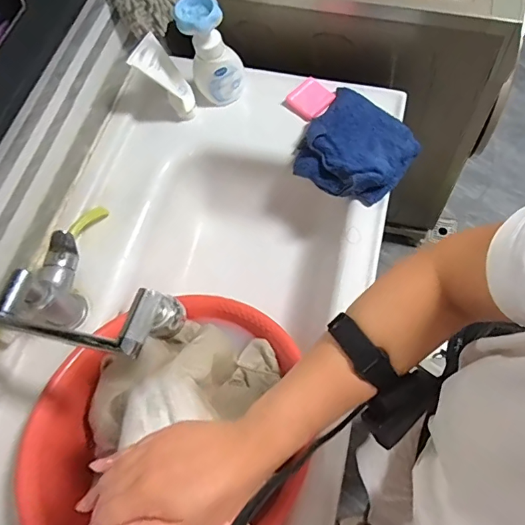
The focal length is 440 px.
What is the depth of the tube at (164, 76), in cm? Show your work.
Endpoints: (133, 49), (194, 112)
True size: about 15.2 cm
Size in pixels = sqrt((194 - 133)^2 + (112 - 49)^2) = 88 px
Depth = focal length * true size / size in pixels = 440 * 15.2 / 88 = 76.0 cm
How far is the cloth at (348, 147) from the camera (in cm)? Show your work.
Endpoints: (308, 123), (398, 183)
True size: about 18.8 cm
Size in pixels = sqrt((398 - 308)^2 + (183 - 123)^2) = 108 px
Depth = focal length * true size / size in pixels = 440 * 18.8 / 108 = 76.6 cm
